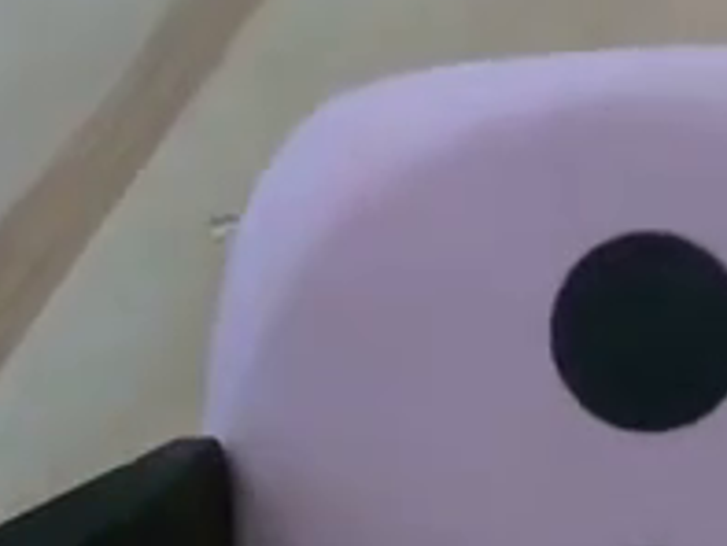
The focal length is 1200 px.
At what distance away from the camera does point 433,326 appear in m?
0.099

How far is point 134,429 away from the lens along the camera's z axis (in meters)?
0.186

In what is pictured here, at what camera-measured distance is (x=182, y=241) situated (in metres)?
0.185

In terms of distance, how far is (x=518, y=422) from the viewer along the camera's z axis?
0.097 metres

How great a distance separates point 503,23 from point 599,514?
0.099 meters

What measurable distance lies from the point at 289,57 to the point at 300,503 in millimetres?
95

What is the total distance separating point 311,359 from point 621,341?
1.03 inches

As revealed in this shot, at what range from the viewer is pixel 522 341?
0.319 feet

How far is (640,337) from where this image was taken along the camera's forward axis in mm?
95

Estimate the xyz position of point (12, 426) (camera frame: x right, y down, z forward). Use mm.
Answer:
(-51, 23, 189)

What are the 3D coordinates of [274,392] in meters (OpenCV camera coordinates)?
(-0.007, 0.010, 0.104)

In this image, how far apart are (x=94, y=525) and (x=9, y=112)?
11.1 cm

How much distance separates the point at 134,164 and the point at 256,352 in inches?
3.47

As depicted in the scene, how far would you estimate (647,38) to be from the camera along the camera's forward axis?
0.572ft

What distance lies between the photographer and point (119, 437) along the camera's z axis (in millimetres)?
186

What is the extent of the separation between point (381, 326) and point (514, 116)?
0.021 m

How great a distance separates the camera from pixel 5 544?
88mm

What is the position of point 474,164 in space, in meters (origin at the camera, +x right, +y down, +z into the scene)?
(0.009, -0.009, 0.099)
